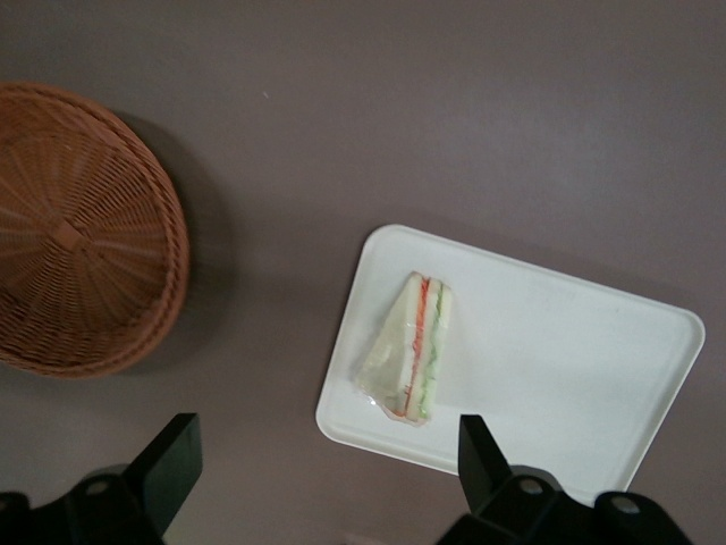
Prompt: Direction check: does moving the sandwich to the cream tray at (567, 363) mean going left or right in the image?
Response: Right

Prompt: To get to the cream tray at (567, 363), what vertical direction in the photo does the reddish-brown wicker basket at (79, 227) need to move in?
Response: Down

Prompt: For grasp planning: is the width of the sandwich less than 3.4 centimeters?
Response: No

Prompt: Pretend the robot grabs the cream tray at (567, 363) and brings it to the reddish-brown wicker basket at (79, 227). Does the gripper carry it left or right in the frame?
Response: Left

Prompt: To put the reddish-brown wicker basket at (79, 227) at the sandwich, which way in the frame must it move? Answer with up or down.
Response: Down

